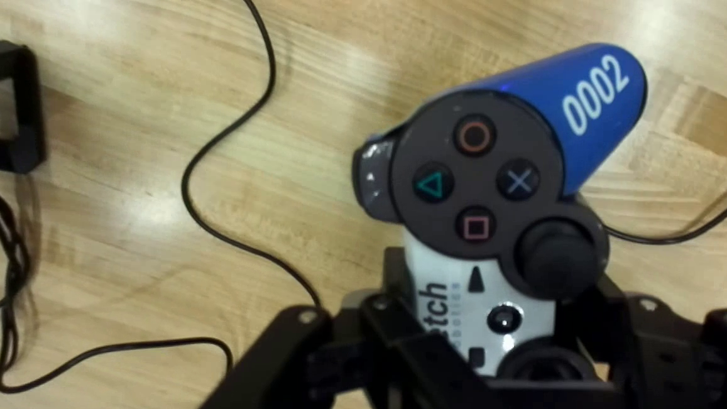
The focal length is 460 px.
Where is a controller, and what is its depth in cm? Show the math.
Pixel: (473, 174)
Endpoints: (473, 82), (580, 293)
Apparent size = sqrt((580 - 473)^2 + (293 - 82)^2) = 237 px
Actual size: about 6.5 cm
Distance from the camera = focal length * actual size / apparent size = 460 * 6.5 / 237 = 12.6 cm
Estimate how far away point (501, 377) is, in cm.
14.1
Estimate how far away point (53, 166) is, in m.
0.25
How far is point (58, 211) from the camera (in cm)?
26.2
